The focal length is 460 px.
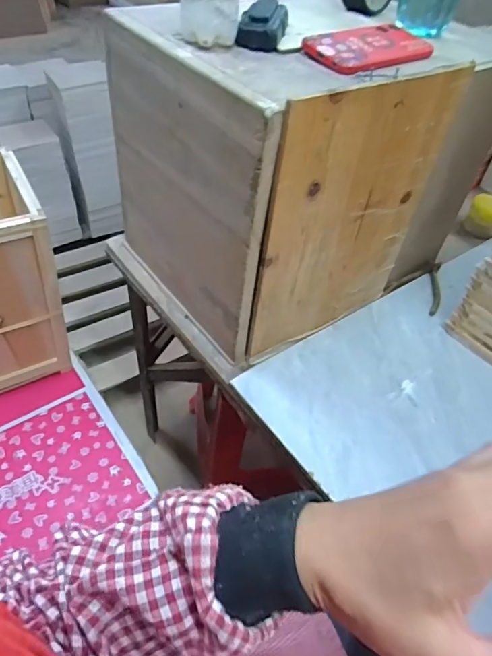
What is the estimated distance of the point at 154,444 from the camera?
1.32 metres

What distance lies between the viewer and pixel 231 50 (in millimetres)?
528

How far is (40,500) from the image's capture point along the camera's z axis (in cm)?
78.6

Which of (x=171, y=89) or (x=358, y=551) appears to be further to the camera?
(x=171, y=89)

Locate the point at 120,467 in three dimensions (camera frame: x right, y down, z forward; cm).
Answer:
(-22.7, 25.3, 84.0)

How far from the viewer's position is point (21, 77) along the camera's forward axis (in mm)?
1533

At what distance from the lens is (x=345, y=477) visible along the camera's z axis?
56.3 cm

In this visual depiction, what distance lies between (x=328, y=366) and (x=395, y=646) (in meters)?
0.51

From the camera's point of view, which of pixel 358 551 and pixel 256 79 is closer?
pixel 358 551

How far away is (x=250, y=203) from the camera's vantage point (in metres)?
0.49

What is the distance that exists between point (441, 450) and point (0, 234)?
2.239ft

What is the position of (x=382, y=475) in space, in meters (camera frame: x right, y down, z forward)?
(0.169, 0.182, 0.576)

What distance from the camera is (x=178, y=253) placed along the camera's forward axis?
0.69 metres

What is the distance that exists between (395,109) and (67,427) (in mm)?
760

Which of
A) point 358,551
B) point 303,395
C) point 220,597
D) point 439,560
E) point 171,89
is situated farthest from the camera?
point 303,395

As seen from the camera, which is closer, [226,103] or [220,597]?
[220,597]

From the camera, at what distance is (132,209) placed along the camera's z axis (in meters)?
0.76

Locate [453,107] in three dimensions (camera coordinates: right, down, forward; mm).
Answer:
(260, -277, 583)

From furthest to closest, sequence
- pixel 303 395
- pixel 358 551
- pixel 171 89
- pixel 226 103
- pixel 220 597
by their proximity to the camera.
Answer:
pixel 303 395 > pixel 171 89 > pixel 226 103 > pixel 220 597 > pixel 358 551

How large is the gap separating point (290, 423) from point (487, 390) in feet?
1.01

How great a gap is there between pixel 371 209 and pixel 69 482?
2.191ft

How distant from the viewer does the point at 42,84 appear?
1.55 meters

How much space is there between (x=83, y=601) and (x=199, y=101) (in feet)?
1.51
